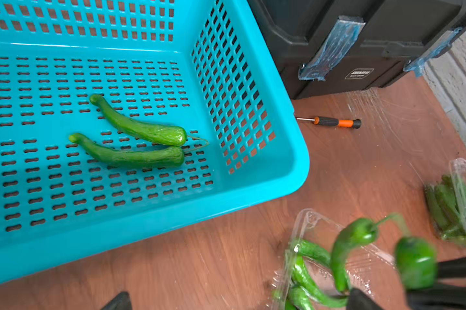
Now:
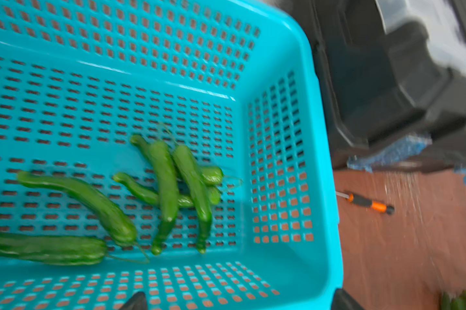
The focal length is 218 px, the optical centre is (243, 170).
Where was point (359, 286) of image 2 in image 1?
[345, 195]
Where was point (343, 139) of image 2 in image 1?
[281, 39]
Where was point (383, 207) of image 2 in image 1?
[350, 123]
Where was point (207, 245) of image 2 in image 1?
[185, 189]
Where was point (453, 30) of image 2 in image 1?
out of view
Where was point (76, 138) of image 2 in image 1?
[17, 117]
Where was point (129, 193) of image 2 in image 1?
[88, 157]
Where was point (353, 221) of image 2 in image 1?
[325, 142]
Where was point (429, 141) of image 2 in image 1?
[363, 24]
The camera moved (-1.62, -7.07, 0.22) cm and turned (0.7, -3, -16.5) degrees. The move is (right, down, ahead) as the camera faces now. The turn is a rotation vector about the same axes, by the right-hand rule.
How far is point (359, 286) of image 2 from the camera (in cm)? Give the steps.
Same point in image 1: (345, 195)
Lens distortion: small, but non-square pixels can throw off triangulation
Depth by eye ≈ 30.8 cm
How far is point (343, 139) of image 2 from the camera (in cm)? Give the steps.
Same point in image 1: (281, 39)
Lens distortion: small, but non-square pixels can throw off triangulation
Depth by eye ≈ 20.8 cm
